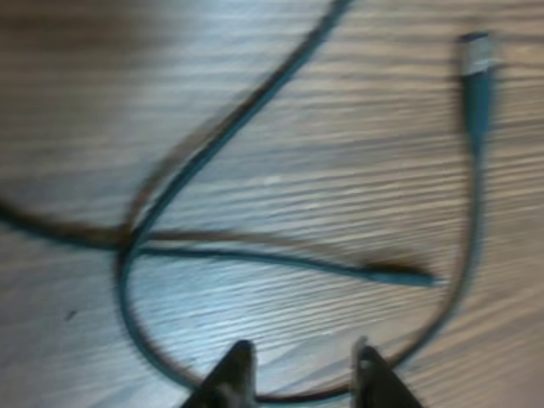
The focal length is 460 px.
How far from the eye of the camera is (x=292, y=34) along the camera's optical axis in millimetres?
145

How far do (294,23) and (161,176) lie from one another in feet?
0.214

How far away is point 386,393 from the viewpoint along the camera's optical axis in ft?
0.225

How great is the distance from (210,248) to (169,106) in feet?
0.174

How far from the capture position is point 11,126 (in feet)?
0.443

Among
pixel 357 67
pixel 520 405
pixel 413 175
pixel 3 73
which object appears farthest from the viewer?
pixel 520 405

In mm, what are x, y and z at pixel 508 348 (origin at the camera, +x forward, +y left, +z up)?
(245, -134, -82)

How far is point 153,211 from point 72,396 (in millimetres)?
83

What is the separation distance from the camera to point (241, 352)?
3.36 inches

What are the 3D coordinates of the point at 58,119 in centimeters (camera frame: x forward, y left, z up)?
(13.8, 6.2, 2.5)

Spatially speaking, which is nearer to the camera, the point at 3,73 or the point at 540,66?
the point at 3,73

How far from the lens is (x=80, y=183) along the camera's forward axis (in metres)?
0.147

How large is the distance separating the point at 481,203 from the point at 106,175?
15.3cm

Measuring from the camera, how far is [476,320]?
8.95 inches

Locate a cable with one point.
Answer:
(204, 150)

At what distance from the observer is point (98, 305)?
16.6 cm

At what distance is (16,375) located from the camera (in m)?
0.168
